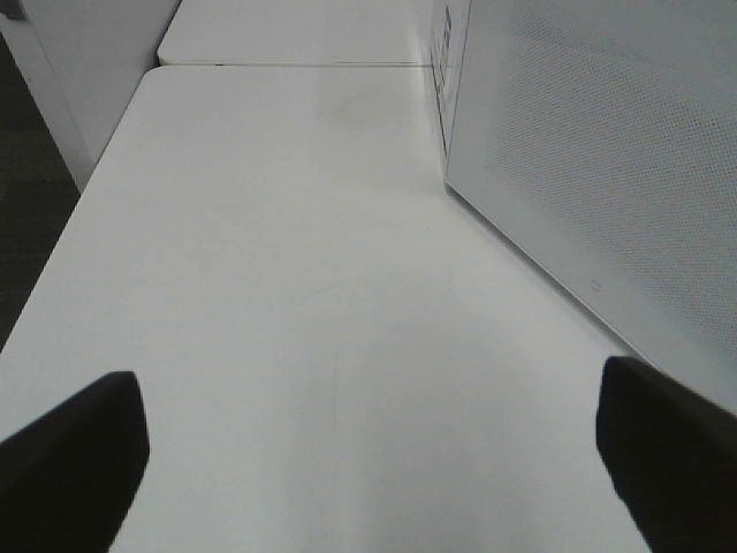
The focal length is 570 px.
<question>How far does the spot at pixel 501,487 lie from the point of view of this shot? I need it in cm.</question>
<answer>I'd estimate 35.8 cm.</answer>
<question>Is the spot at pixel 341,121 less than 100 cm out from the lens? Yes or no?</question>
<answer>yes</answer>
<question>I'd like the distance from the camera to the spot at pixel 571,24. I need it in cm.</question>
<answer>About 34.5 cm.</answer>
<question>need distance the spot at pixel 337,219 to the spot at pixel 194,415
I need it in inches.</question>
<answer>About 8.4 in, straight-line.</answer>
